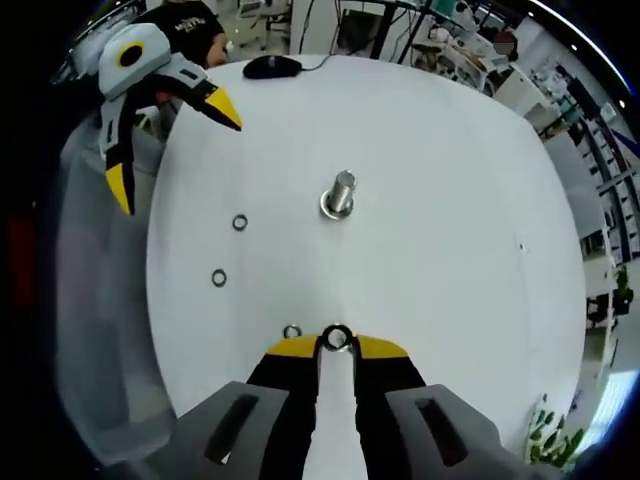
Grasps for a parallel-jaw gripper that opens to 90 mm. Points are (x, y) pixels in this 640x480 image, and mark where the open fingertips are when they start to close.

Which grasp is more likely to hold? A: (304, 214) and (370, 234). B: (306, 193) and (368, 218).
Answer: B

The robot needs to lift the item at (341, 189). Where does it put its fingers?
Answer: [[320, 189], [360, 204]]

